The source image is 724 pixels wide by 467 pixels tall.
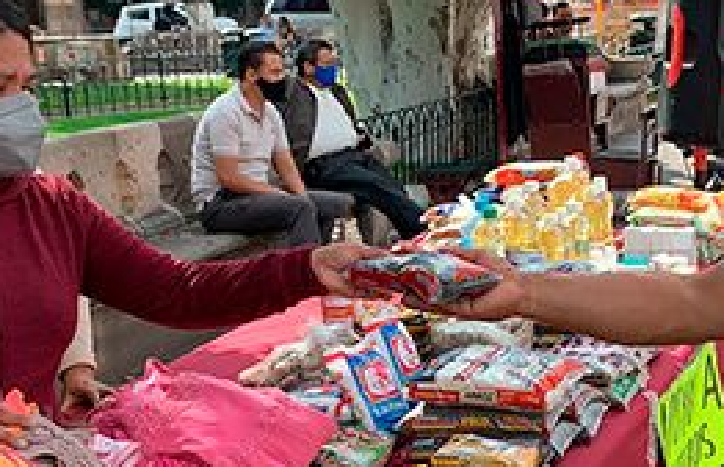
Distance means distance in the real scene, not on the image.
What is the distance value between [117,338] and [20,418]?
14.5 feet

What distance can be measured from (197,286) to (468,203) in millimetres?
2465

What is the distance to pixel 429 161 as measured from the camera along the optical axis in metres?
12.1

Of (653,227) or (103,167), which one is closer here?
(653,227)

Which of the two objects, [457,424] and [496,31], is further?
[496,31]

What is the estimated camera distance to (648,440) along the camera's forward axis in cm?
388

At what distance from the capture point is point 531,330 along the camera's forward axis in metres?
4.15

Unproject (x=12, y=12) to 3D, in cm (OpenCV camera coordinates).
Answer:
(-69, -43, 291)

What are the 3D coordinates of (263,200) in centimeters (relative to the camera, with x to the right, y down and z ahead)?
(-54, -18, 797)

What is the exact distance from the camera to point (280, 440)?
10.5 ft

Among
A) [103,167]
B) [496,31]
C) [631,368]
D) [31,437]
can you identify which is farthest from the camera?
[496,31]

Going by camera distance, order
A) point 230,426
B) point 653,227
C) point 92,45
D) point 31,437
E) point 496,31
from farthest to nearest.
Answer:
1. point 92,45
2. point 496,31
3. point 653,227
4. point 230,426
5. point 31,437

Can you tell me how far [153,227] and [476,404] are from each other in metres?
5.17

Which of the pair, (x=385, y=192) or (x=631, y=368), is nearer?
(x=631, y=368)

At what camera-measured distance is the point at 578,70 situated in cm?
1180

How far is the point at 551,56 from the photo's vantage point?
12432mm

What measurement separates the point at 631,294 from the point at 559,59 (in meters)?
9.31

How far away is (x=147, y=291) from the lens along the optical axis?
126 inches

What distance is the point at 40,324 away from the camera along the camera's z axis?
112 inches

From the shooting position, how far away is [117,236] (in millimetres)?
3188

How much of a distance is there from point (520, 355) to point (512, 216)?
50.7 inches

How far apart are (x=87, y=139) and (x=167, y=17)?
26.7 meters

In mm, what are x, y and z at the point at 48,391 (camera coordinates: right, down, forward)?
(-643, 324, 2965)
